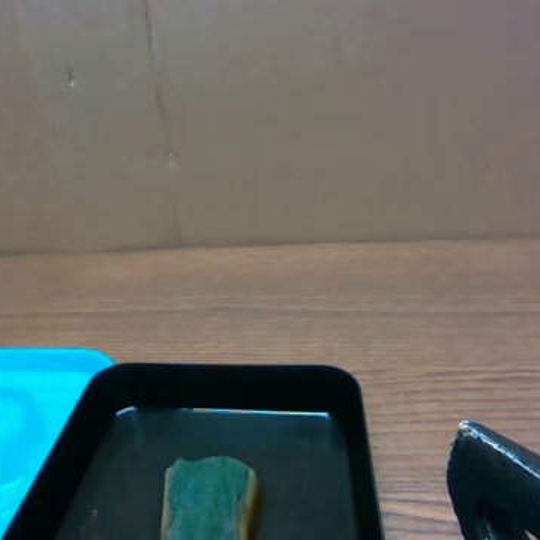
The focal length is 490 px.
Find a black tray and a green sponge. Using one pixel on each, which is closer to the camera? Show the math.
Black tray: at (162, 413), depth ≈ 36.4 cm
Green sponge: at (212, 482), depth ≈ 26.8 cm
Compare the depths: 26.8 < 36.4
Closer to the camera: green sponge
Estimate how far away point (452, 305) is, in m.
0.47
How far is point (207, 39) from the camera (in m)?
0.54
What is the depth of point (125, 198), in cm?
63.9
